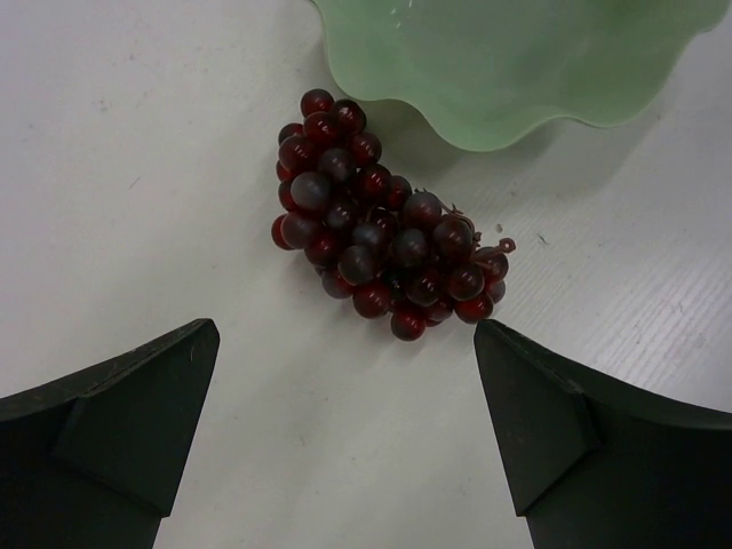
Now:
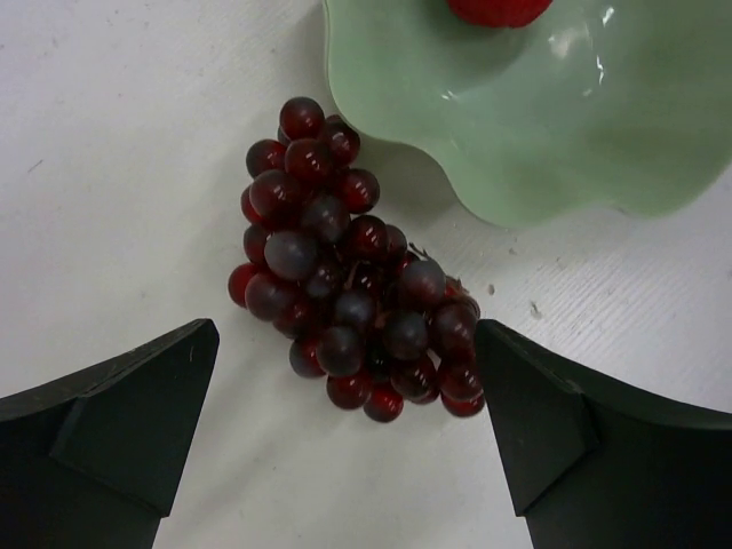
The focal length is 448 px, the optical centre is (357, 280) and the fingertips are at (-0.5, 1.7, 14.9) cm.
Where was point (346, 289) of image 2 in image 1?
[360, 223]
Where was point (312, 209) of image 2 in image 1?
[324, 158]
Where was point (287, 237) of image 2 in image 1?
[306, 176]
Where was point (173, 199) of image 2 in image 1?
[231, 190]
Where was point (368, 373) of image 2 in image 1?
[387, 290]
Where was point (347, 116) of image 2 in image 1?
[346, 90]
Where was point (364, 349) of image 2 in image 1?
[377, 263]
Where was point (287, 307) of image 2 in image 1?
[312, 234]
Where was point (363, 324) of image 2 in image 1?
[376, 246]
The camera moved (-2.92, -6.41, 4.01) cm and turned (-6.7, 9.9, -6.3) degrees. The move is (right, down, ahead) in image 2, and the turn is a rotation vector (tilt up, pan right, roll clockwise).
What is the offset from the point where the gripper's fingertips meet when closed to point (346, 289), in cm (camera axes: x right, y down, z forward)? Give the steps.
In image 1: (360, 223)
Lens distortion: small
Without the rotation = (360, 223) rotated by (6.7, -9.9, 6.3) degrees = (291, 164)
Disparity in y = 164 - 289 = -125 px
Pixels from centre = 164 - 280 = -116 px
Depth = (focal length * move down - pixels from centre * move ahead) / disparity = (448 * (-6.41) - (-116) * 4.01) / (-125) = (-2871.68 - (-465.16)) / (-125) = -2406.52 / (-125) = 19.3 cm
Right of the camera = (x - centre x) * depth / focal length = (346 - 357) * 19.3 / 448 = -0.5 cm
Down from the camera = (y - centre y) * depth / focal length = (289 - 280) * 19.3 / 448 = 0.4 cm
From the fingertips = (right, down, depth) - fingertips = (-0.5, 0.4, 19.3) - (-0.5, 1.7, 14.9) = (0.0, -1.3, 4.4) cm
Would the fingertips close on that exact spot? no
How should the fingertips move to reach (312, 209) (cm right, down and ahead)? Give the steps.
In image 1: (324, 158)
Lens distortion: small
Without the rotation = (324, 158) rotated by (6.7, -9.9, 6.3) degrees = (259, 88)
Disparity in y = 88 - 209 = -121 px
Pixels from centre = 88 - 280 = -192 px
Depth = (focal length * move down - pixels from centre * move ahead) / disparity = (448 * (-6.41) - (-192) * 4.01) / (-121) = (-2871.68 - (-769.92)) / (-121) = -2101.76 / (-121) = 17.4 cm
Right of the camera = (x - centre x) * depth / focal length = (312 - 357) * 17.4 / 448 = -1.7 cm
Down from the camera = (y - centre y) * depth / focal length = (209 - 280) * 17.4 / 448 = -2.8 cm
From the fingertips = (right, down, depth) - fingertips = (-1.7, -2.8, 17.4) - (-0.5, 1.7, 14.9) = (-1.2, -4.5, 2.5) cm
Would the fingertips close on that exact spot? no
